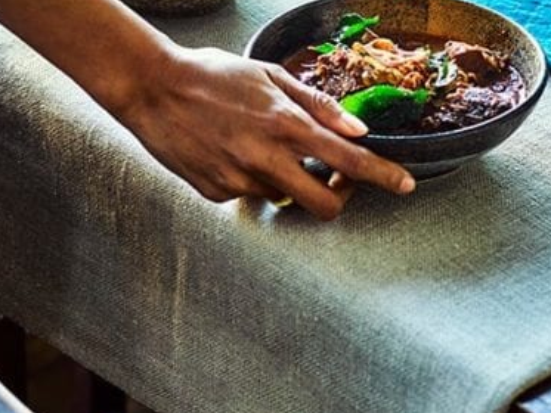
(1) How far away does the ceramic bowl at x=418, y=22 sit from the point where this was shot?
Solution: 5.6 feet
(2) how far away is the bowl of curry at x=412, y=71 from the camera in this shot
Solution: 5.3 feet
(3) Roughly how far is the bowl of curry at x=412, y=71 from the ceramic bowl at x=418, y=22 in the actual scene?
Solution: 0.3 feet
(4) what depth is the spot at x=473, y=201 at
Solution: 5.2 feet
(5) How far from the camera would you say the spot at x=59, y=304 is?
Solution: 5.5 feet
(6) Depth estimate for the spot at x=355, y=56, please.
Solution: 5.4 feet
